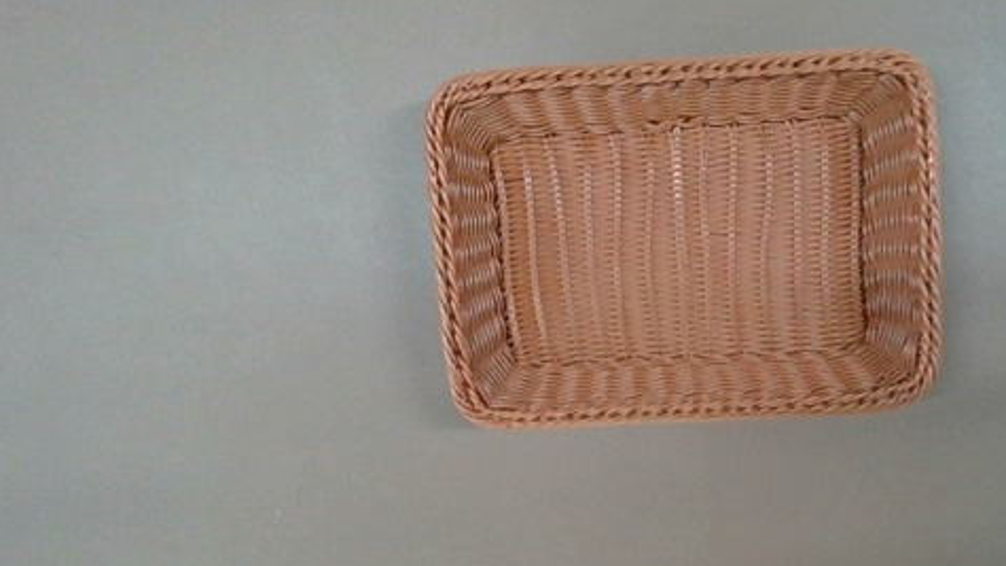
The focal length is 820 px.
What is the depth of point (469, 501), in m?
0.655
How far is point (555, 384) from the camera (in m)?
0.618
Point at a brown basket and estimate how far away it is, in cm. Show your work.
Pixel: (676, 240)
Opposite edges: (438, 254), (937, 226)
Size in pixels = √((937 - 438)² + (254 - 226)²) = 500 px
Actual size ≈ 34.1 cm
Depth = focal length · actual size / size in pixels = 820 · 34.1 / 500 = 55.9 cm
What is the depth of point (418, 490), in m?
0.655
